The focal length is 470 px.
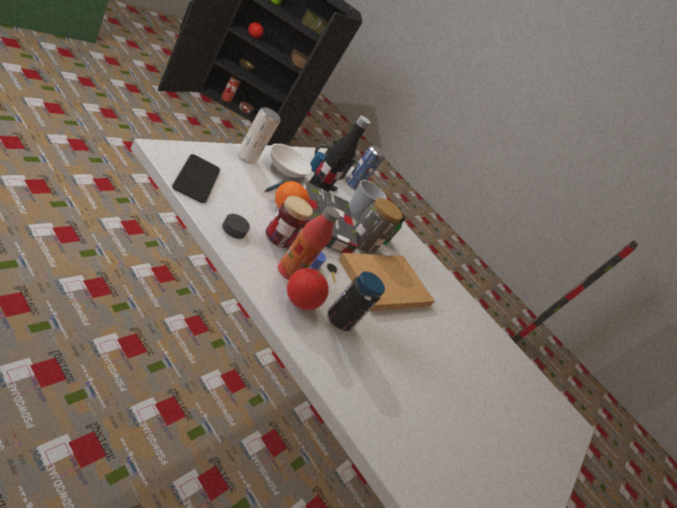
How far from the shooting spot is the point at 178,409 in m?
1.325

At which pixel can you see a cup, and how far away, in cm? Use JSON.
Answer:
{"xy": [364, 199], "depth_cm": 123.9}

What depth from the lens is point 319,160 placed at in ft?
4.321

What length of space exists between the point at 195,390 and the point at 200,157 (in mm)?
711

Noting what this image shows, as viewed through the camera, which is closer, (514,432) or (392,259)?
(514,432)

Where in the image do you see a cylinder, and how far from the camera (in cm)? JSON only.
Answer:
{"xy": [235, 226], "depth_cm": 93.6}

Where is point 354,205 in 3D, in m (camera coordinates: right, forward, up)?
(0.042, 1.266, 0.130)

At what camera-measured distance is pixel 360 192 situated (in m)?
1.243

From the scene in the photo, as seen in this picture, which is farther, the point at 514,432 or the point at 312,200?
the point at 312,200

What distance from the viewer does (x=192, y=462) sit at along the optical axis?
1.244m

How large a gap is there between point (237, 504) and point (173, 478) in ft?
0.593

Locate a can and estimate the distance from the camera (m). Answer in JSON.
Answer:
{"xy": [366, 167], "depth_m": 1.357}

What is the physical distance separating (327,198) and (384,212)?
0.162 m

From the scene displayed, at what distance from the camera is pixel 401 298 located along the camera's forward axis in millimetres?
1087

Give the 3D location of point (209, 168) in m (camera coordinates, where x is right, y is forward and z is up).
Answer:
(-0.285, 1.047, 0.188)

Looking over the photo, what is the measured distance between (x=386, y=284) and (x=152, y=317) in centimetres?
81.0

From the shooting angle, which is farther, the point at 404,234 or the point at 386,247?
the point at 404,234

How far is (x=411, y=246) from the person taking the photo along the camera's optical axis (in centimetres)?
135.5

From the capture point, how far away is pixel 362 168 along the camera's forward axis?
1.361 metres

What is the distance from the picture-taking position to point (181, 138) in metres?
2.287
